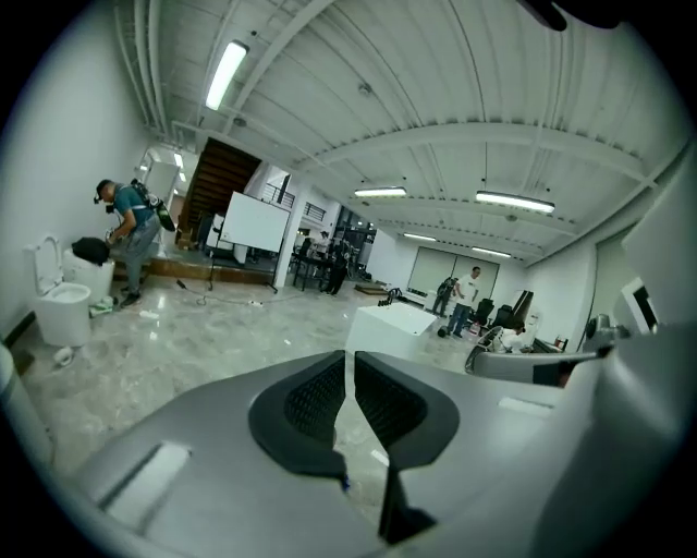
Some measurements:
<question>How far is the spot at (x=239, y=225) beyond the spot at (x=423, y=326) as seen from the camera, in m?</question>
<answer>0.72</answer>
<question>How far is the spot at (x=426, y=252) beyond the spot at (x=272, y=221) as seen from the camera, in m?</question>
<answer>2.89</answer>
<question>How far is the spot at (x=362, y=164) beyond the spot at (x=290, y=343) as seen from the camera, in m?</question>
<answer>1.06</answer>
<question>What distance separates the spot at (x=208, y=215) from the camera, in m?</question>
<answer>3.47</answer>
